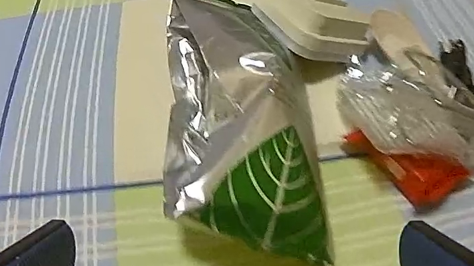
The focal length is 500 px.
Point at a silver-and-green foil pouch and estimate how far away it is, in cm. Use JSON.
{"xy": [243, 131], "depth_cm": 22.7}
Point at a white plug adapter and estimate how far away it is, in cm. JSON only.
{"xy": [313, 18], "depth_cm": 29.0}
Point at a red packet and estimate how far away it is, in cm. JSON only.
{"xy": [424, 175], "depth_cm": 24.5}
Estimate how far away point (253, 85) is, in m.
0.25
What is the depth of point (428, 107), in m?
0.24
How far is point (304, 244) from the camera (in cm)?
21.8
